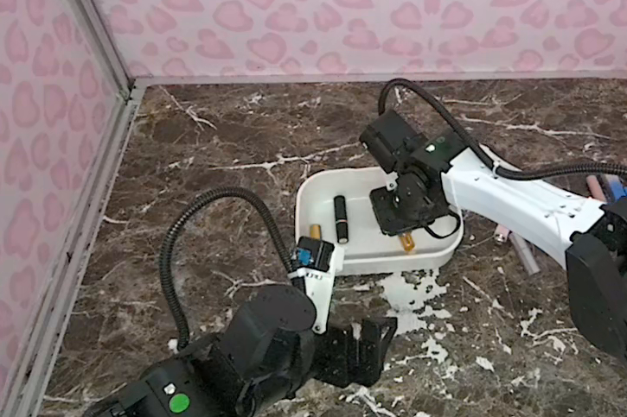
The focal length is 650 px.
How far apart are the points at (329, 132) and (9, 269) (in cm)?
53.5
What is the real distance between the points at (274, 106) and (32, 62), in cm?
39.8
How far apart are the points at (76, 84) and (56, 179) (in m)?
0.177
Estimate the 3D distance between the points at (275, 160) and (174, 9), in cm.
33.0
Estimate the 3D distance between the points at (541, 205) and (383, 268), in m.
0.379
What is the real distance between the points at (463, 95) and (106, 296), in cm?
68.8
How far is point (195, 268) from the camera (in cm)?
99.2
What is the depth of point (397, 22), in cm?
118.9
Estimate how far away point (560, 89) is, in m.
1.219
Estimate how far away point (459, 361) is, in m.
0.894
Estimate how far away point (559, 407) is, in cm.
85.3
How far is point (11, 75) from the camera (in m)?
0.954
